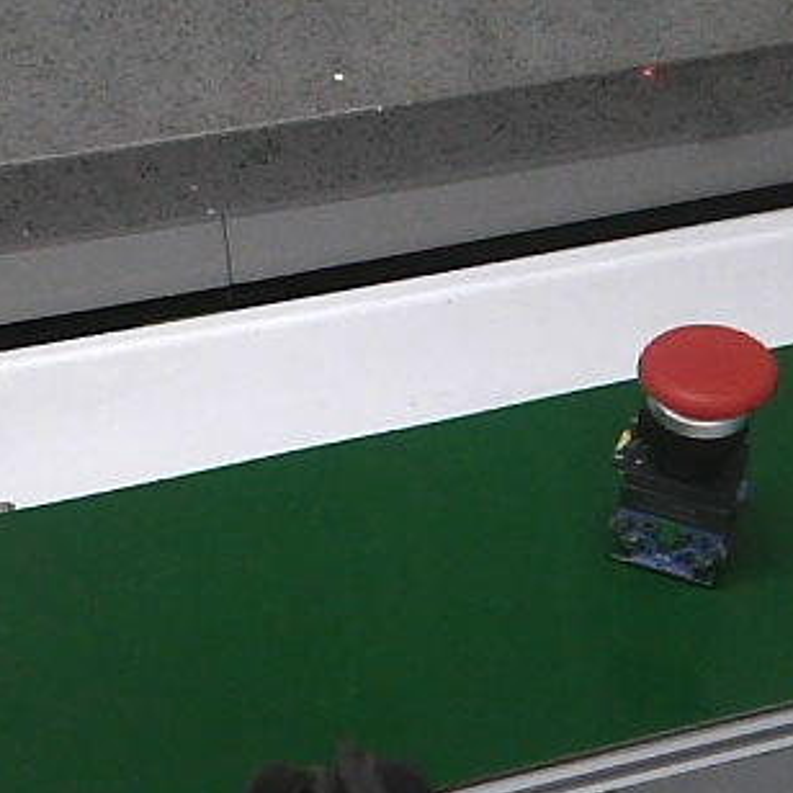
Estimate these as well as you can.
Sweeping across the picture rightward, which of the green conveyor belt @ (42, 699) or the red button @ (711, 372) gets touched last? The red button
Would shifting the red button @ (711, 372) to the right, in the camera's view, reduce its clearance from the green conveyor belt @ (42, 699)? No
